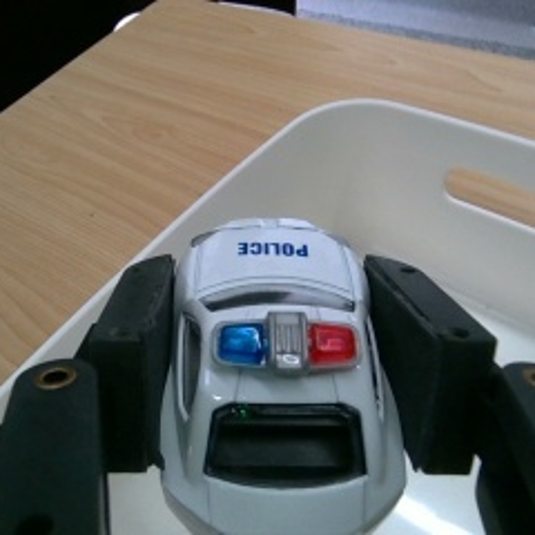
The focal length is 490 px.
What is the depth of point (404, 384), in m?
0.080
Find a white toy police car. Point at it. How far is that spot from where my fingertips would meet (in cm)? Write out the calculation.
Where the fingertips would meet: at (264, 295), depth ≈ 11.2 cm
White toy police car: at (284, 451), depth ≈ 7.5 cm
Forward = object depth - fingertip depth = 7.5 - 11.2 = -3.7 cm
Right of the fingertips ≈ 0.0 cm
Down from the fingertips ≈ 2.2 cm
Straight-line distance = √(forward² + right² + down²) = √((-3.7)² + 0.0² + 2.2²) = 4.3 cm
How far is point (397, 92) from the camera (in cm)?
37.5
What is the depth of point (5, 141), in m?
0.418
